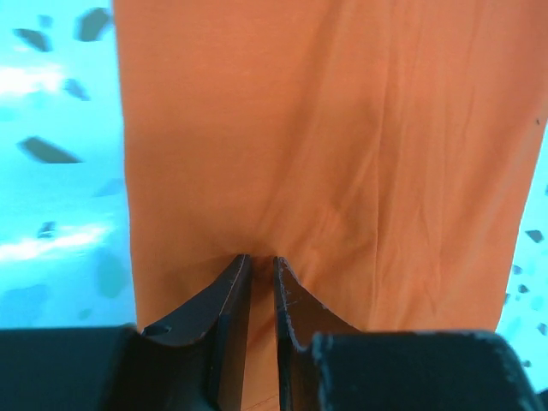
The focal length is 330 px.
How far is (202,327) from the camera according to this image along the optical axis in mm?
74

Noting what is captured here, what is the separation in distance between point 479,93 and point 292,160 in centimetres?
11.1

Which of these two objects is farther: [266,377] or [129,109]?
[266,377]

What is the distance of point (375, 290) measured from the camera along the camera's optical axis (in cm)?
17.9

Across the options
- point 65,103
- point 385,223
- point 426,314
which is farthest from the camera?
point 426,314

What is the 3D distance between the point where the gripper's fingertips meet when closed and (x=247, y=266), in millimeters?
16

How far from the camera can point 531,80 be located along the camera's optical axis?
0.599ft

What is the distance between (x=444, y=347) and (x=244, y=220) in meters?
0.12

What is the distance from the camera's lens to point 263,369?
17.2 centimetres

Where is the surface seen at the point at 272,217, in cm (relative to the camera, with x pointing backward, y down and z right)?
(-15.3, 0.4, -0.3)

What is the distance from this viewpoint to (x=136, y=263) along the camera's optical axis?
136 millimetres

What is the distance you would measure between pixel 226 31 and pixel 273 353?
0.493 feet

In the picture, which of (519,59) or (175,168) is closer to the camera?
(175,168)

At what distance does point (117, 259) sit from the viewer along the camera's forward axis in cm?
13.4

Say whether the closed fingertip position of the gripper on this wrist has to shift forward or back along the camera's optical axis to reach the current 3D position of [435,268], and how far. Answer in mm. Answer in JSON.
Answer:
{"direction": "forward", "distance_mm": 41}

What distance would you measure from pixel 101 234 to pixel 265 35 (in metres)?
0.10

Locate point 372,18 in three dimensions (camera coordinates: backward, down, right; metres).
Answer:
(-0.146, -0.084, 0.041)

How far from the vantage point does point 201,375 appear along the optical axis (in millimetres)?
52

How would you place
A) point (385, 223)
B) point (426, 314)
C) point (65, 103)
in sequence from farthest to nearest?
point (426, 314) > point (385, 223) > point (65, 103)

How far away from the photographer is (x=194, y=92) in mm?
130

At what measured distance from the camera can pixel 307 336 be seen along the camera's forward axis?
6.8 centimetres

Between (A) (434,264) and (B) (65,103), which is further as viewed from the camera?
(A) (434,264)

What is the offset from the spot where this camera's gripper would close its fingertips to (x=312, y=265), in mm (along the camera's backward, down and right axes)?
(-16, 4, 24)

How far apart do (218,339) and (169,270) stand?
78 millimetres

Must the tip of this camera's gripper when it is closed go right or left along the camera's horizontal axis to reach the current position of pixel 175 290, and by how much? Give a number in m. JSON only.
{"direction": "left", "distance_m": 0.037}

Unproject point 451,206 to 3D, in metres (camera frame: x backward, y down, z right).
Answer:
(-0.183, -0.001, 0.095)

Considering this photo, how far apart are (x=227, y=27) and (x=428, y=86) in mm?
101
